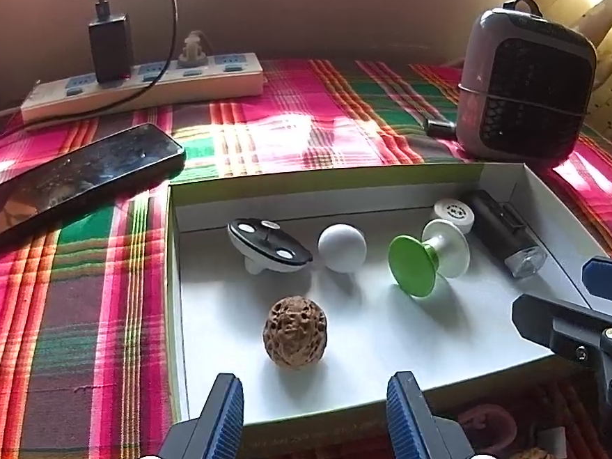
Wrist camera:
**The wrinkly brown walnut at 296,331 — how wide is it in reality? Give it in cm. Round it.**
roughly 3 centimetres

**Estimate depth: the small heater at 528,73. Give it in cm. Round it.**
roughly 28 centimetres

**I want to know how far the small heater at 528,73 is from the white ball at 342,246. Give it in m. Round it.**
roughly 0.22 metres

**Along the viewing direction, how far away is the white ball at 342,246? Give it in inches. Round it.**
roughly 9 inches

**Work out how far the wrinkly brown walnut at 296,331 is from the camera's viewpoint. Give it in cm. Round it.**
roughly 17 centimetres

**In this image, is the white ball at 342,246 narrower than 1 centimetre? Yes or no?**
no

